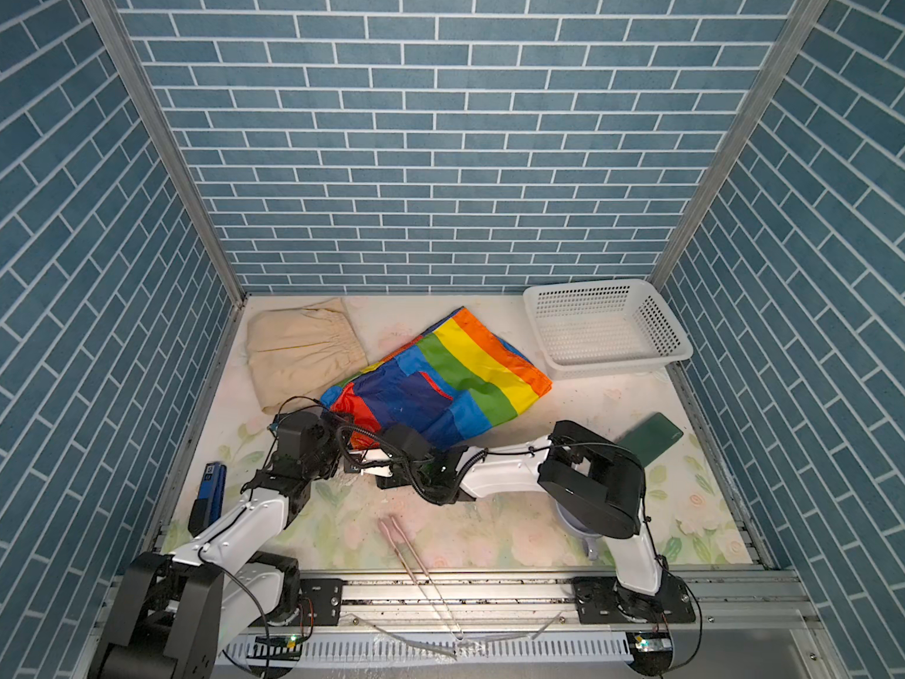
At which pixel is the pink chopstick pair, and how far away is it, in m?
(402, 536), 0.798 m
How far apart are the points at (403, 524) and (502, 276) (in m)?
0.718
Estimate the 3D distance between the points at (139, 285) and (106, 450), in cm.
31.5
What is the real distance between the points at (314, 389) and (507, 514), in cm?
50.2
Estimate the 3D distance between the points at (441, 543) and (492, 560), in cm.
9.8
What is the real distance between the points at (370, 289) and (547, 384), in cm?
57.7
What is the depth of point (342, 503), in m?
0.868
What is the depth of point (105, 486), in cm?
75.6
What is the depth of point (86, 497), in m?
0.711
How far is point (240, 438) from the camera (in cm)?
96.1
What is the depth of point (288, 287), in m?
1.272
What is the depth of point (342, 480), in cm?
89.7
